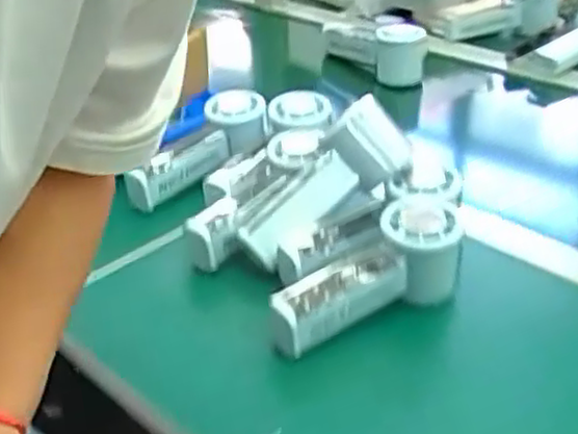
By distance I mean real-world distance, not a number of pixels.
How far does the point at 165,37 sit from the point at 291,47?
0.870m

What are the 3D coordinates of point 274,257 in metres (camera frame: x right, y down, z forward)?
(-0.011, 0.031, 0.576)

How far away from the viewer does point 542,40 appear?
92.8cm

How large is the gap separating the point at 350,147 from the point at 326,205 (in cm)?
5.0

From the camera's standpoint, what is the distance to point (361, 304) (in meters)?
0.525

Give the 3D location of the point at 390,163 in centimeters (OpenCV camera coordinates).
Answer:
(7.7, -4.0, 58.5)

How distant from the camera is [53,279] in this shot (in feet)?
1.229

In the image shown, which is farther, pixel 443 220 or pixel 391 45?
pixel 391 45

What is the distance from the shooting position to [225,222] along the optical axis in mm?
587

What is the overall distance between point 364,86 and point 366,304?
456 mm

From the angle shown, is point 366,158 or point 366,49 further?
point 366,49

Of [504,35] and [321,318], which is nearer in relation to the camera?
[321,318]

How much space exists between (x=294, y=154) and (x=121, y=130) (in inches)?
10.46

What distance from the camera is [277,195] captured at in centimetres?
62.3

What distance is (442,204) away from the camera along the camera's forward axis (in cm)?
55.9

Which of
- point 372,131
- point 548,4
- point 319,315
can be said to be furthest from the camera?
point 548,4

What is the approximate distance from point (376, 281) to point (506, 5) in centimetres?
61.0

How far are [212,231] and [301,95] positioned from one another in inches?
7.25

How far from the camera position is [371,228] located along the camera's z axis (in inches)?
22.08

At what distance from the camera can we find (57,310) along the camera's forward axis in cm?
36.8

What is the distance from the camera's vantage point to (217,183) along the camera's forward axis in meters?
0.634

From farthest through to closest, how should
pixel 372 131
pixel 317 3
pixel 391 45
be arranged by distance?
pixel 317 3
pixel 391 45
pixel 372 131

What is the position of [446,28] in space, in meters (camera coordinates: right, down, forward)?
(0.199, -0.238, 0.982)
